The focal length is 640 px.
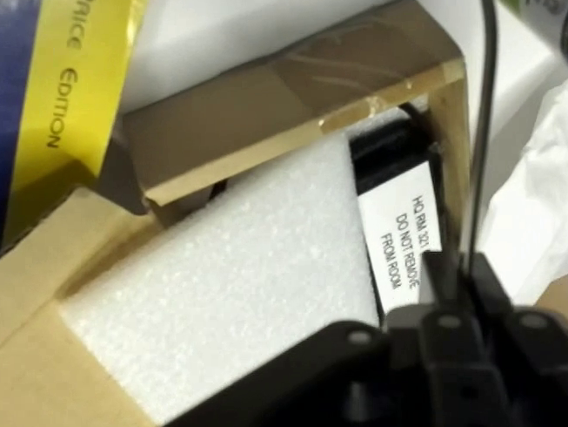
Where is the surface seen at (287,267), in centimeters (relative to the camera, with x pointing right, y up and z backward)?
(0.2, -2.1, -25.0)

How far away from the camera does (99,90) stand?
18.1 cm

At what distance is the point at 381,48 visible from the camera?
226 mm

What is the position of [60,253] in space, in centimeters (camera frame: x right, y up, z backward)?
(-6.5, -1.2, -19.4)

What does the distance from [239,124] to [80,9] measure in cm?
7.0

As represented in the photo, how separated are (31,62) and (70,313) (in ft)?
0.258

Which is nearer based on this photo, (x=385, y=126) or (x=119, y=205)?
(x=119, y=205)

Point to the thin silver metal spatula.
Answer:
(487, 64)

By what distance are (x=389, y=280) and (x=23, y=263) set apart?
0.174 meters

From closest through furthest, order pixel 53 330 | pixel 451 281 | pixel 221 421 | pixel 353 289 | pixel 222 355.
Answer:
1. pixel 221 421
2. pixel 451 281
3. pixel 53 330
4. pixel 222 355
5. pixel 353 289

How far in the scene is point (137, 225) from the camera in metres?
0.219

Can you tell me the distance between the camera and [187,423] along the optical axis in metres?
0.097

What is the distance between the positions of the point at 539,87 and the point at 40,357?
0.248 meters

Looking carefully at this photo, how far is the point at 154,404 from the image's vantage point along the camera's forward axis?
249 mm

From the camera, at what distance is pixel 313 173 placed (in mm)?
227

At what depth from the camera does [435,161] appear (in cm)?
26.6

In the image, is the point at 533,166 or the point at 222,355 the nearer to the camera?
the point at 222,355

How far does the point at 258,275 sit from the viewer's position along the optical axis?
242 mm
